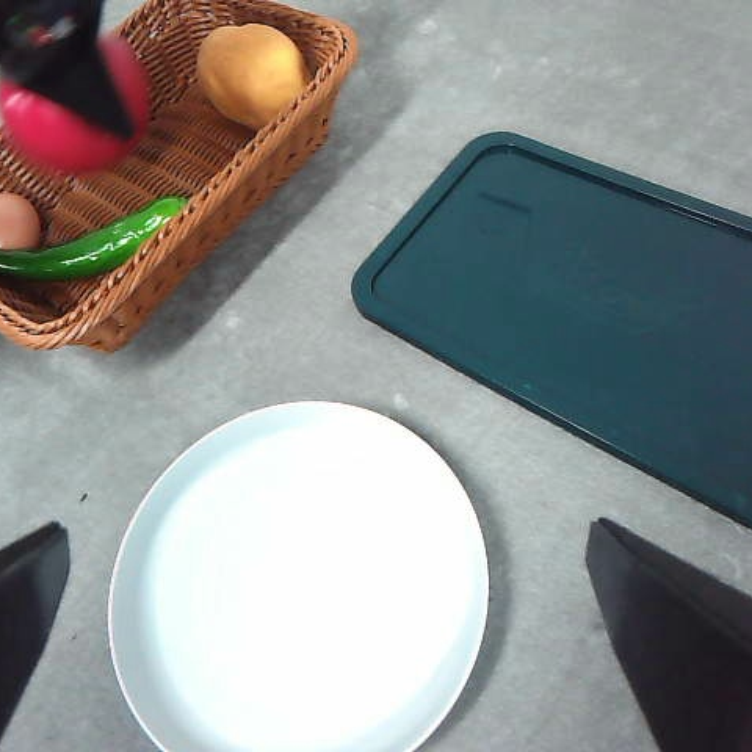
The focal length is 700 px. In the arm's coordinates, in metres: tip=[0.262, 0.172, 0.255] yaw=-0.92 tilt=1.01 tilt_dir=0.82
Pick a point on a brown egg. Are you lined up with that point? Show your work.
Brown egg: at (7, 220)
Spot straight below the gripper: (461, 740)
Gap right in the picture ~ -0.259 m
Gap up in the picture ~ 0.307 m
Picture right, in the arm's axes = (cos(yaw), sin(yaw)) = (cos(-0.92), sin(-0.92)) = (0.606, -0.796)
Picture up, in the arm's axes = (-sin(yaw), cos(yaw)) = (0.796, 0.606)
Move = gap right * picture right + gap up * picture up = -0.259 * (0.606, -0.796) + 0.307 * (0.796, 0.606) = (0.087, 0.392) m
Goal = tip + move = (0.262, 0.172) + (0.087, 0.392) = (0.349, 0.564) m
Distance to move = sqrt(0.087**2 + 0.392**2) = 0.402 m
Lined up (within 0.02 m)? 0.402 >= 0.02, so no
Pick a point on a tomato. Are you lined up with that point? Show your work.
Tomato: at (66, 118)
Spot straight below the gripper: (461, 740)
Gap right in the picture ~ -0.166 m
Gap up in the picture ~ 0.285 m
Picture right, in the arm's axes = (cos(yaw), sin(yaw)) = (cos(-0.92), sin(-0.92)) = (0.606, -0.796)
Picture up, in the arm's axes = (-sin(yaw), cos(yaw)) = (0.796, 0.606)
Move = gap right * picture right + gap up * picture up = -0.166 * (0.606, -0.796) + 0.285 * (0.796, 0.606) = (0.126, 0.305) m
Goal = tip + move = (0.262, 0.172) + (0.126, 0.305) = (0.388, 0.477) m
Distance to move = sqrt(0.126**2 + 0.305**2) = 0.330 m
Lined up (within 0.02 m)? 0.330 >= 0.02, so no
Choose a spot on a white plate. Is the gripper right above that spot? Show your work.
White plate: at (301, 582)
Spot straight below the gripper: (461, 740)
Gap right in the picture ~ -0.070 m
Gap up in the picture ~ 0.070 m
Picture right, in the arm's axes = (cos(yaw), sin(yaw)) = (cos(-0.92), sin(-0.92)) = (0.606, -0.796)
Picture up, in the arm's axes = (-sin(yaw), cos(yaw)) = (0.796, 0.606)
Move = gap right * picture right + gap up * picture up = -0.070 * (0.606, -0.796) + 0.070 * (0.796, 0.606) = (0.013, 0.098) m
Goal = tip + move = (0.262, 0.172) + (0.013, 0.098) = (0.275, 0.270) m
Distance to move = sqrt(0.013**2 + 0.098**2) = 0.099 m
Lined up (within 0.02 m)? 0.099 >= 0.02, so no
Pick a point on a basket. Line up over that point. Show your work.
Basket: at (238, 157)
Spot straight below the gripper: (461, 740)
Gap right in the picture ~ -0.093 m
Gap up in the picture ~ 0.306 m
Picture right, in the arm's axes = (cos(yaw), sin(yaw)) = (cos(-0.92), sin(-0.92)) = (0.606, -0.796)
Picture up, in the arm's axes = (-sin(yaw), cos(yaw)) = (0.796, 0.606)
Move = gap right * picture right + gap up * picture up = -0.093 * (0.606, -0.796) + 0.306 * (0.796, 0.606) = (0.187, 0.259) m
Goal = tip + move = (0.262, 0.172) + (0.187, 0.259) = (0.449, 0.431) m
Distance to move = sqrt(0.187**2 + 0.259**2) = 0.319 m
Lined up already (within 0.02 m)? 0.319 >= 0.02, so no
